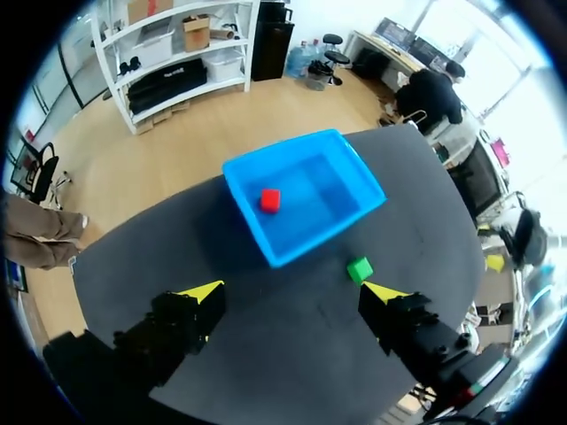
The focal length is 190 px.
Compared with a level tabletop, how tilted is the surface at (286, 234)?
~1 deg
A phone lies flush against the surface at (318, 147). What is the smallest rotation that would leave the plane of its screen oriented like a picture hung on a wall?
~3 deg
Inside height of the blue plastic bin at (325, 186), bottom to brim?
~7.0 cm
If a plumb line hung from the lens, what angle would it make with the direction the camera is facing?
~23 deg
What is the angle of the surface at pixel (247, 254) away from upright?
~90 deg
